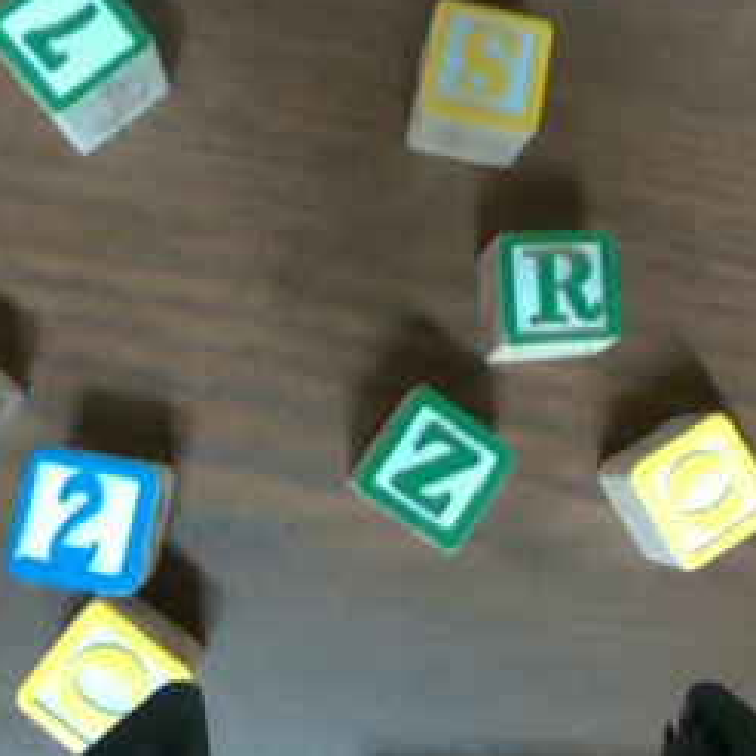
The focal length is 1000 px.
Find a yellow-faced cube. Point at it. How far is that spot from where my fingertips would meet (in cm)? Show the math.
Where the fingertips would meet: at (422, 741), depth ~ 9.5 cm
Yellow-faced cube: at (482, 71), depth ~ 24.7 cm
Ahead = object depth - fingertip depth = 24.7 - 9.5 = 15.2 cm
Right of the fingertips ~ 1.3 cm
Down from the fingertips ~ -11.3 cm
Straight-line distance = sqrt(ahead**2 + right**2 + down**2) = sqrt(15.2**2 + 1.3**2 + (-11.3)**2) = 19.0 cm
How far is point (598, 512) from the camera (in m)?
0.274
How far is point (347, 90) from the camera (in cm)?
27.3
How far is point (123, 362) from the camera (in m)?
0.261
